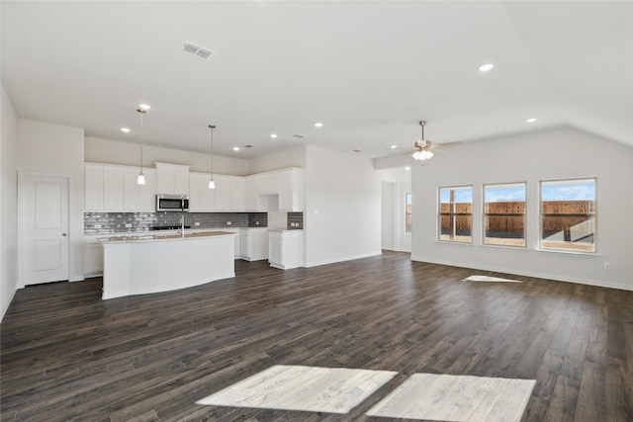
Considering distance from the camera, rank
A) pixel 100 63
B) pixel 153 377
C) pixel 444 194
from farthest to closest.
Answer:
pixel 444 194 → pixel 100 63 → pixel 153 377

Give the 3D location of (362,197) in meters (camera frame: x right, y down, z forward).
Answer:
(1.42, -0.43, 8.73)

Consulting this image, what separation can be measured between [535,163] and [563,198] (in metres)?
0.89

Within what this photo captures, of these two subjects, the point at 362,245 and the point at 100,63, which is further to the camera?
the point at 362,245

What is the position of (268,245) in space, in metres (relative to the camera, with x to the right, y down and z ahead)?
(-1.38, 1.00, 8.16)

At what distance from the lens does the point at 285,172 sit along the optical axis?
726cm

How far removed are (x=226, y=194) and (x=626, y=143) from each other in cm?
882

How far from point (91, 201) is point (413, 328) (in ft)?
22.5

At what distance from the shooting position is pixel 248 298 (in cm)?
464

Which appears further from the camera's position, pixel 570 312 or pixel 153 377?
pixel 570 312

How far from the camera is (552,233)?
6062 millimetres

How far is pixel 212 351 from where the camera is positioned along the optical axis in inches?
115

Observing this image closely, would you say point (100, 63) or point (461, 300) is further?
point (461, 300)

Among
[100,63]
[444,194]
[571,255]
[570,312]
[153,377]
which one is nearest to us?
[153,377]

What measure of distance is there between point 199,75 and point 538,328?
527 centimetres

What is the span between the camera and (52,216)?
5605 mm

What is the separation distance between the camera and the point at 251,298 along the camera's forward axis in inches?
183

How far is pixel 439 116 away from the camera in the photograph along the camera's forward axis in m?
5.04

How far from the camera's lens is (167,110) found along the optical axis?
4.79 metres

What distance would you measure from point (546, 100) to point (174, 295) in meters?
6.71

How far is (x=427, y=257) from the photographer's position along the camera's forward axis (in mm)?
7891

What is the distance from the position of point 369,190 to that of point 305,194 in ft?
8.74

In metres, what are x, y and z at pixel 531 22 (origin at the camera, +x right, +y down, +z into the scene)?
(1.78, -1.56, 2.34)
